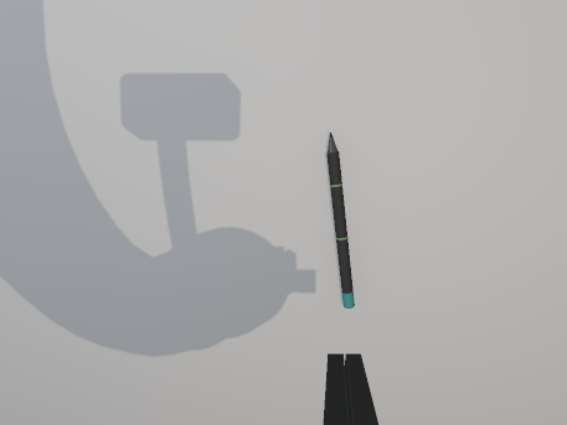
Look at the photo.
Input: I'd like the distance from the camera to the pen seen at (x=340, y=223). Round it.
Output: 29 centimeters
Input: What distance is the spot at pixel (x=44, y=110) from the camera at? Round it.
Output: 32 centimeters
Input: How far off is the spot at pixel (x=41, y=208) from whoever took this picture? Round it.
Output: 33 centimeters
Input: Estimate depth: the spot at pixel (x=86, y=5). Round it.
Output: 29 centimeters
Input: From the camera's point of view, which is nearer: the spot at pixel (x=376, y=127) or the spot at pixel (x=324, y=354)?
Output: The spot at pixel (x=376, y=127)
